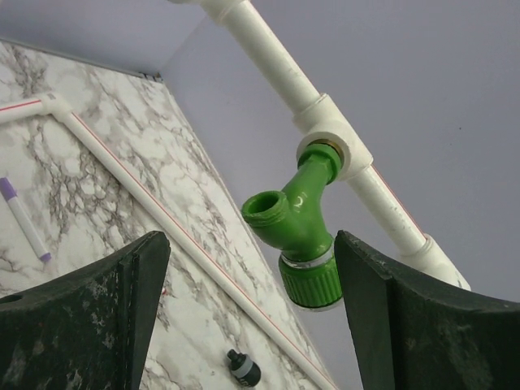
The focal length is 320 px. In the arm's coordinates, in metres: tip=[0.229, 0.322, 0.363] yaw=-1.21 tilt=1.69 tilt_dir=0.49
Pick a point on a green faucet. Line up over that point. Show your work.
Green faucet: pixel (286, 218)
Where the gripper would land: (250, 238)
Offset right in the image ~ 0.004 m
Offset up in the image ~ 0.002 m
Image right, in the arm's axes = (cos(yaw), sin(yaw)) = (cos(-1.21), sin(-1.21)) = (0.353, -0.936)
Image up, in the arm's axes = (-sin(yaw), cos(yaw)) = (0.936, 0.353)
Move = offset right * image right + offset up * image up = 0.004 * (0.353, -0.936) + 0.002 * (0.936, 0.353) = (0.003, -0.003) m
Target = tip + move = (0.229, 0.322) + (0.003, -0.003) = (0.232, 0.319) m
Distance to move = sqrt(0.003**2 + (-0.003)**2) = 0.004 m
Already lined up (within 0.02 m)? 0.004 < 0.02, so yes
